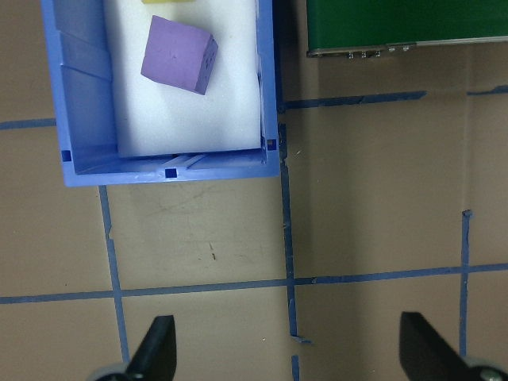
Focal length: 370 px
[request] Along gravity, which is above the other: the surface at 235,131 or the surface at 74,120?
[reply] the surface at 74,120
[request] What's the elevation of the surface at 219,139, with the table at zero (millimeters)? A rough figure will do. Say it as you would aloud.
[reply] thirty-six millimetres
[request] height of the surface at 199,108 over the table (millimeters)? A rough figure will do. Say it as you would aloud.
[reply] thirty-six millimetres
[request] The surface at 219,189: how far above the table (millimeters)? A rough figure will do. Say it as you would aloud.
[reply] zero millimetres
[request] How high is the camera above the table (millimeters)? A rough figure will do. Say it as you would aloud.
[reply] four hundred eighty-two millimetres
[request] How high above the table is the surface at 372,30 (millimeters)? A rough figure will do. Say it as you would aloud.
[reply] seventy-three millimetres
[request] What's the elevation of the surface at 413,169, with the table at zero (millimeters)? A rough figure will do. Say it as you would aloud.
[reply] zero millimetres
